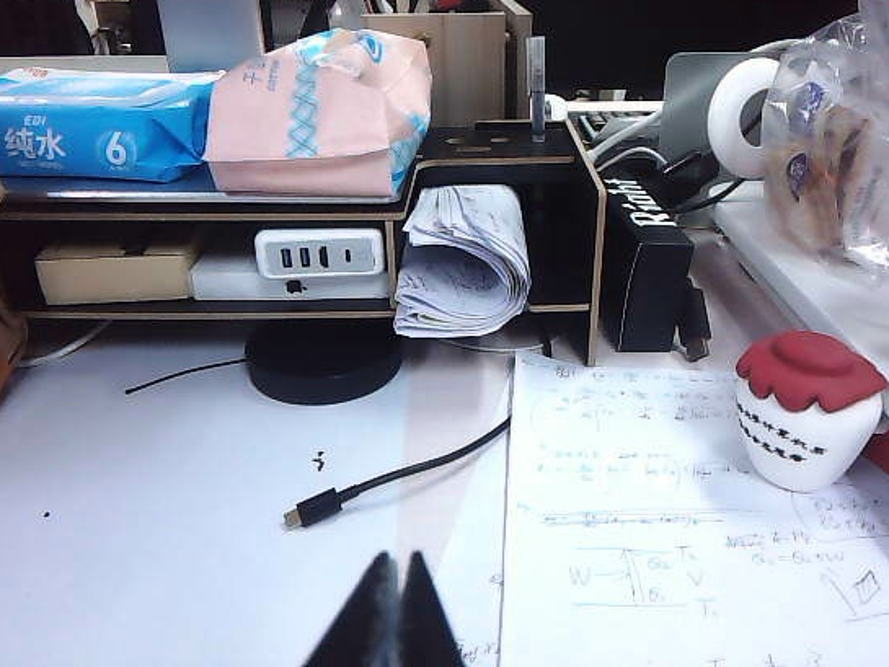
**left shift needed to align gripper with the monitor stand located at (x=322, y=364)? Write 1 for yes and 0 for no.**
1

**How far ahead of the fingertips is the monitor stand located at (x=322, y=364), measured along the gripper's pointing direction in mm? Roughly is fine. Number only.**
292

